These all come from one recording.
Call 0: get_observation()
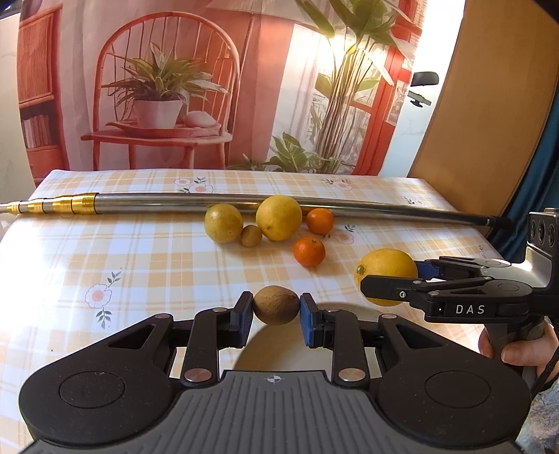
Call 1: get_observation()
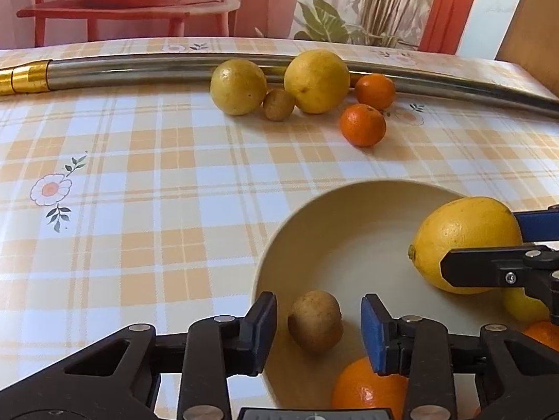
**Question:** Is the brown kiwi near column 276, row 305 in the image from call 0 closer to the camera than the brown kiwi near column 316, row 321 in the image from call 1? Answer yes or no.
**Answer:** yes

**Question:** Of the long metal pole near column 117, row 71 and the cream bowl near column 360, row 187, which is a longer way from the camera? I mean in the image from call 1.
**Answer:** the long metal pole

